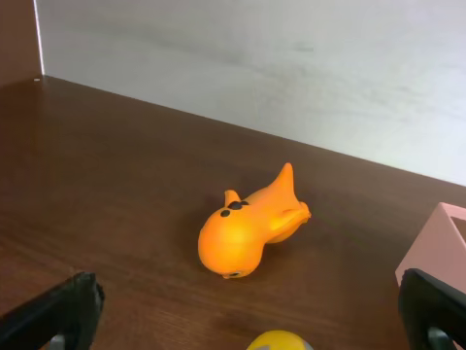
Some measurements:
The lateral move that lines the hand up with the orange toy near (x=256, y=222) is four millimetres to the right.
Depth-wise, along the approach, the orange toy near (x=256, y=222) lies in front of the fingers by one hundred seventy-eight millimetres.
